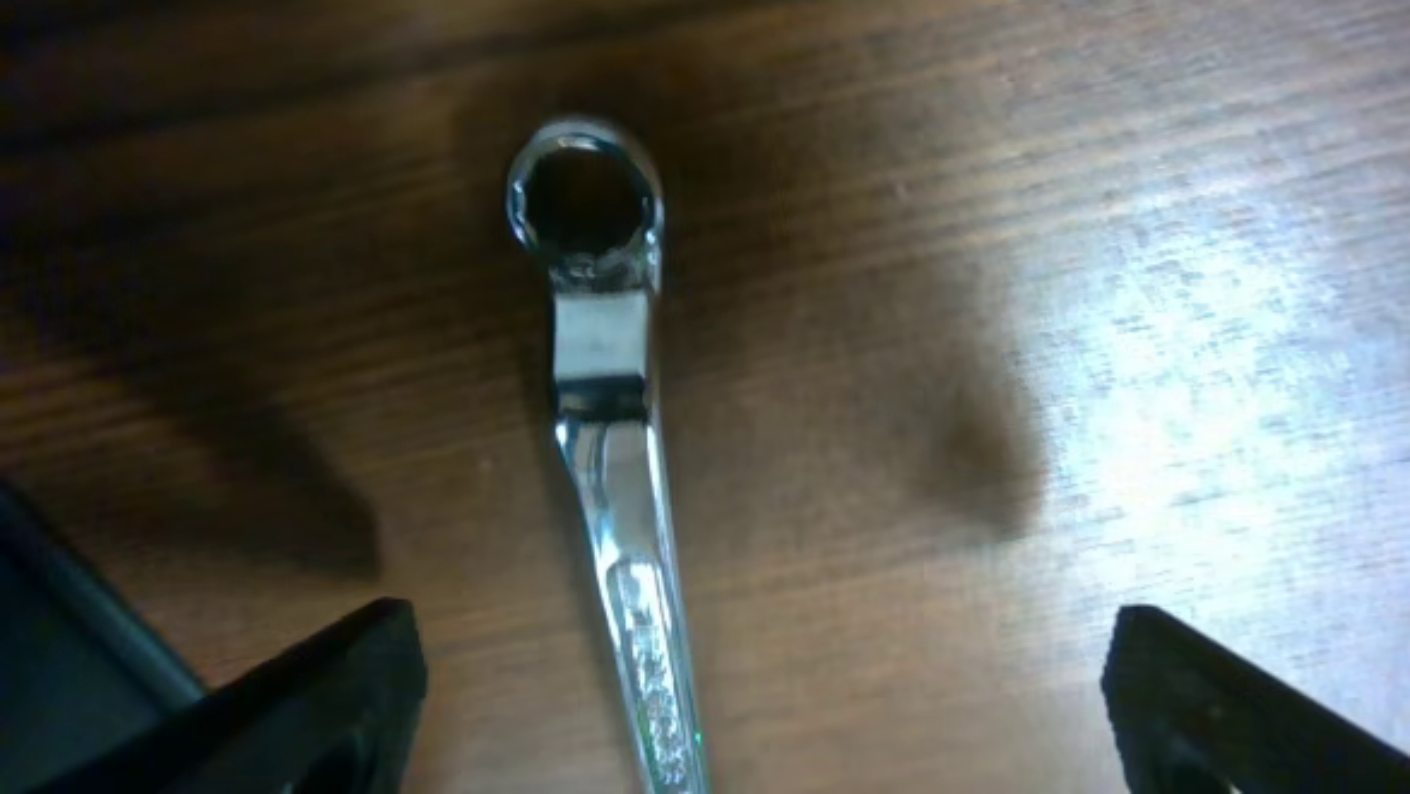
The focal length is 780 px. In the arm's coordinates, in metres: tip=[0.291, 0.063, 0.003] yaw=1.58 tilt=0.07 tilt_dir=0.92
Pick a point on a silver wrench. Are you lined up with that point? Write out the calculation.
Silver wrench: pixel (607, 275)
Going straight down, the gripper lands at: (756, 558)
Error right in the image ≈ -0.016 m
Error up in the image ≈ 0.045 m
Image right, in the arm's axes = (cos(yaw), sin(yaw)) = (cos(1.58), sin(1.58)) = (-0.009, 1.000)
Image up, in the arm's axes = (-sin(yaw), cos(yaw)) = (-1.000, -0.009)
Move = error right × image right + error up × image up = -0.016 × (-0.009, 1.000) + 0.045 × (-1.000, -0.009) = (-0.045, -0.016) m
New position = tip + move = (0.291, 0.063) + (-0.045, -0.016) = (0.246, 0.047) m
Length of the move = √((-0.045)² + (-0.016)²) = 0.048 m
Lined up (within 0.02 m)? 0.048 ≥ 0.02, so no
